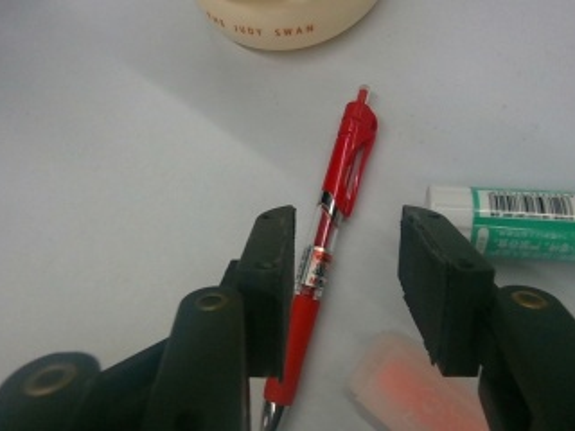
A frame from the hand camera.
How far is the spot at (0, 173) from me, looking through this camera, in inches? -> Around 8.3 in.
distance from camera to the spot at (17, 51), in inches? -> Somewhere near 9.4 in.
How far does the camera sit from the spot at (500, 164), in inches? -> The camera is 6.0 in from the spot at (500, 164).
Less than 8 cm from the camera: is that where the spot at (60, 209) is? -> no
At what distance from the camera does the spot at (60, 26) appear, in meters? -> 0.239 m, roughly.
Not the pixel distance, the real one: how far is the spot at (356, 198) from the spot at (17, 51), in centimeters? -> I'd say 22.2 cm.
